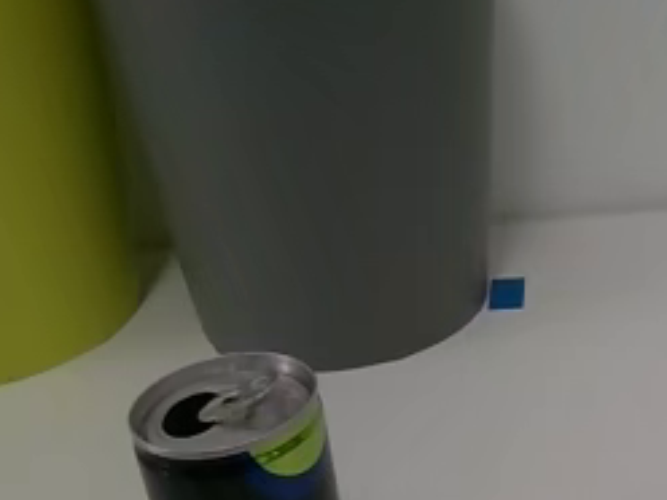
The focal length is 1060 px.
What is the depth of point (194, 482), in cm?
27.4
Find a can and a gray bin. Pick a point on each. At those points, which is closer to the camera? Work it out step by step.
Can: pixel (240, 482), depth ≈ 27.5 cm
Gray bin: pixel (307, 87), depth ≈ 44.2 cm
Comparison: 27.5 < 44.2
Answer: can
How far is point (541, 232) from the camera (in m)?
0.651
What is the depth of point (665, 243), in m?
0.623
